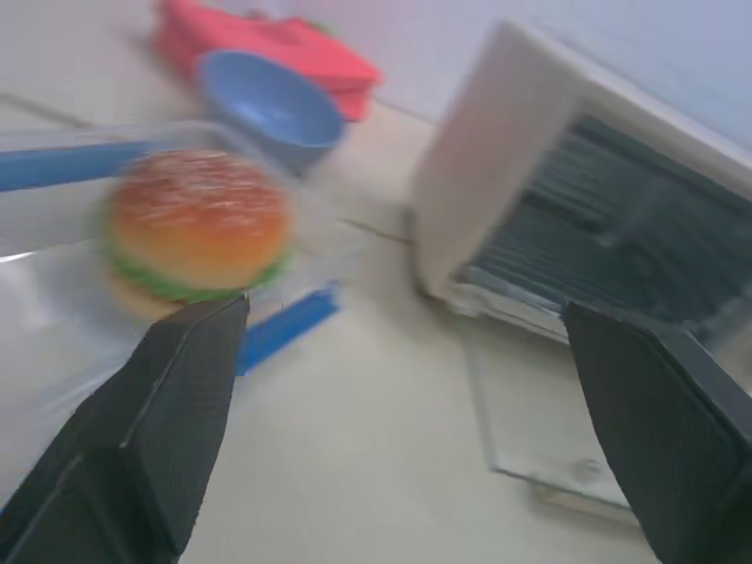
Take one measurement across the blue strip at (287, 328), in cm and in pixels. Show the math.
Actual size: about 1.7 cm
Opposite edges: (278, 313), (295, 339)
Size in pixels = sqrt((295 - 278)^2 + (339 - 313)^2) = 31 px
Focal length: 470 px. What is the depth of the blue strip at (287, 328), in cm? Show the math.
Distance from the camera = focal length * actual size / size in pixels = 470 * 1.7 / 31 = 25.8 cm
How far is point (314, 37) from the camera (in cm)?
53.7
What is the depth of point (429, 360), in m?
0.294
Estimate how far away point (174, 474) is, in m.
0.065
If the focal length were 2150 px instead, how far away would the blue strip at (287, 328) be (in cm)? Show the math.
Distance from the camera = focal length * actual size / size in pixels = 2150 * 1.7 / 31 = 117.9 cm
